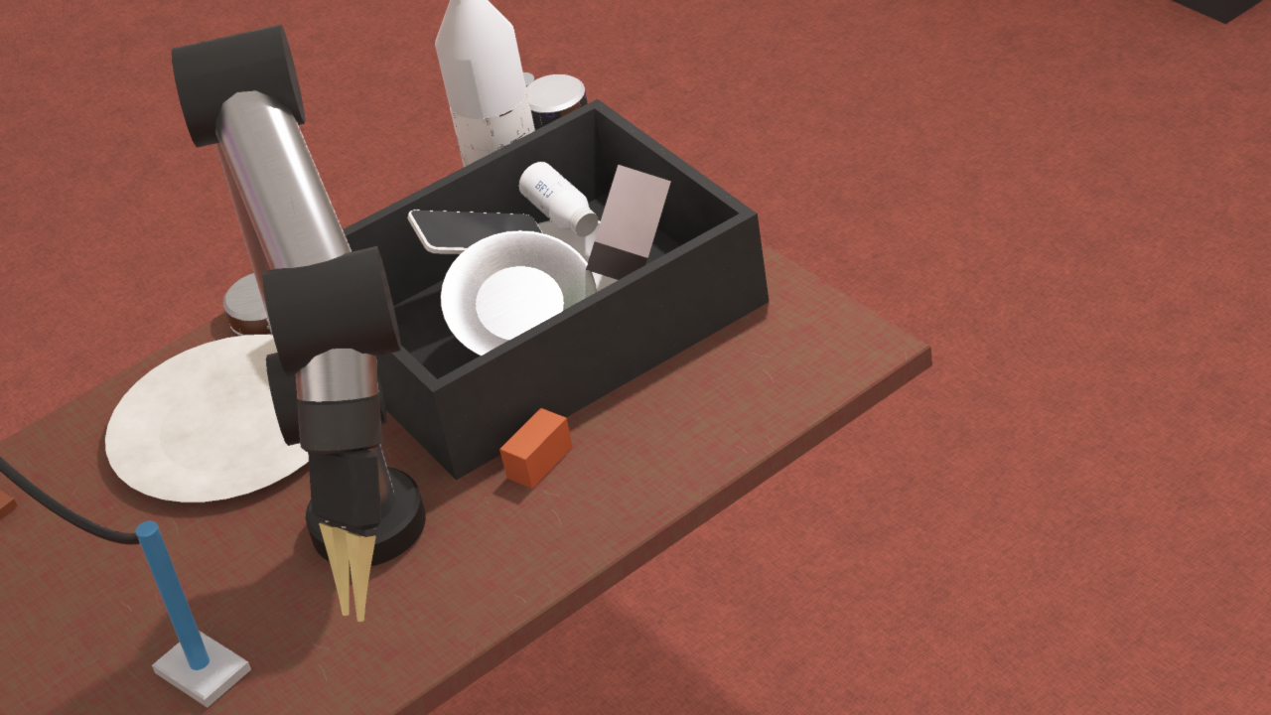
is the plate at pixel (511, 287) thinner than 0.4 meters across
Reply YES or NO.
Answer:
YES
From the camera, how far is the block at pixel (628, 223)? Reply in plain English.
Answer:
In camera coordinates, the block at pixel (628, 223) has a depth of 2.37 meters.
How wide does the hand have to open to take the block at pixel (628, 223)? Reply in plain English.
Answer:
The real-world width of the block at pixel (628, 223) is close to 0.06 meters.
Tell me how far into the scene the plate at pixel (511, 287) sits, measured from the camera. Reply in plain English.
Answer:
From the lens, the plate at pixel (511, 287) is about 2.42 meters away.
